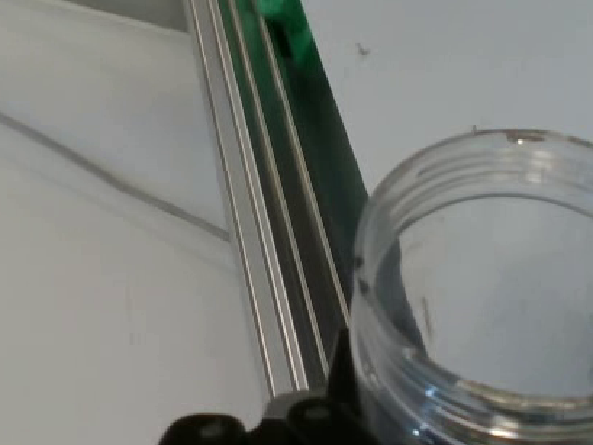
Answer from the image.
Work out how far the spot at pixel (261,281) is from the camera's viewpoint.
a) 45.1 in b) 80.4 in c) 25.3 in
=> c)
Depth reading at the spot at pixel (57,150)?
a) 28.5 in b) 56.4 in c) 14.4 in
=> a)
From this vantage point, how far off is the spot at pixel (96,148)?
a) 29.3 in b) 62.5 in c) 133.6 in d) 285.6 in
=> a)
distance camera the spot at pixel (583,38)
a) 14.9 in b) 8.6 in
=> a)
How far is the spot at pixel (290,131) from where the picture was taken?
a) 15.0 in b) 21.0 in c) 29.4 in d) 41.3 in
=> c)
From where this photo was taken, how far away is the spot at pixel (21,51)?
a) 30.7 in b) 15.6 in
=> a)
Estimate the camera's range to the spot at pixel (29,164).
a) 6.5 in b) 27.6 in c) 56.8 in d) 13.4 in
=> b)
